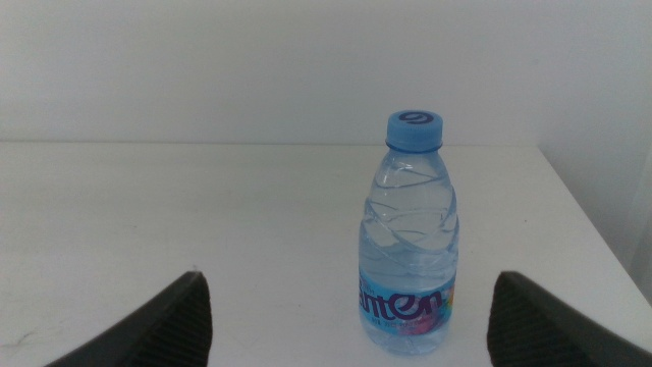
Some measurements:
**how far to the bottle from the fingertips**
The gap is 5.9 inches.

